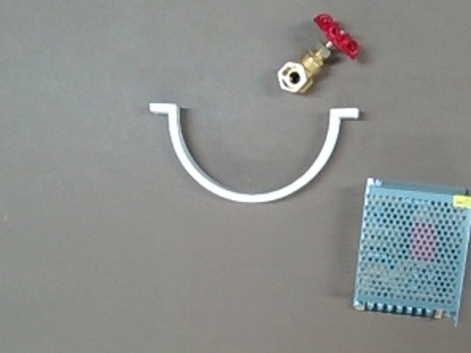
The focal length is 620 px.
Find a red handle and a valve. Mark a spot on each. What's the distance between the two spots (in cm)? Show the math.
Red handle: at (346, 43), depth ≈ 54.8 cm
Valve: at (296, 75), depth ≈ 57.8 cm
Difference across the image ≈ 4.9 cm
Depth difference = 57.8 − 54.8 = 3.0 cm
Distance = √(difference across the image² + depth difference²) = √(4.9² + 3.0²) = 5.7 cm
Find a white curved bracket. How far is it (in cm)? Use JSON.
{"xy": [346, 113], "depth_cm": 57.4}
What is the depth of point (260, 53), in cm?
59.4
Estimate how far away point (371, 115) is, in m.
0.596
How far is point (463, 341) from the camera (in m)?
0.624
